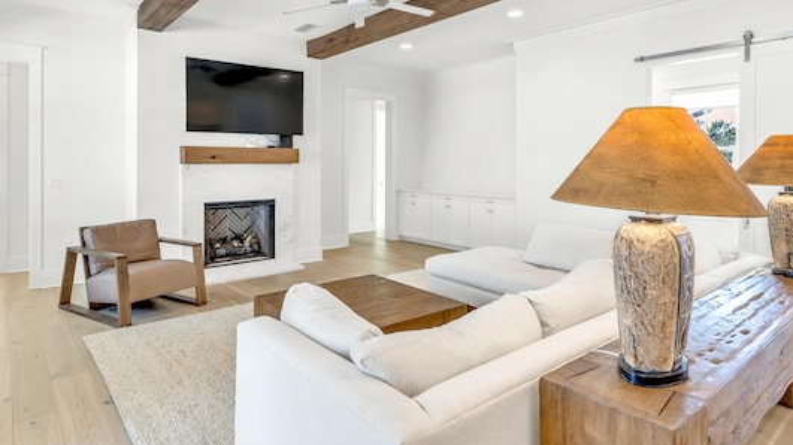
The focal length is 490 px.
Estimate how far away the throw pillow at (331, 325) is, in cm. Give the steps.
Opposite edges: (290, 287), (373, 337)
Physical size ~ 30.7 cm
Size in pixels = sqrt((373 - 290)**2 + (337 - 287)**2) = 97 px
Depth = focal length * physical size / size in pixels = 490 * 30.7 / 97 = 155.1 cm
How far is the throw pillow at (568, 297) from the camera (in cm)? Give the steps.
Opposite edges: (524, 297), (612, 260)
Physical size ~ 34.2 cm
Size in pixels = sqrt((612 - 524)**2 + (297 - 260)**2) = 95 px
Depth = focal length * physical size / size in pixels = 490 * 34.2 / 95 = 176.4 cm
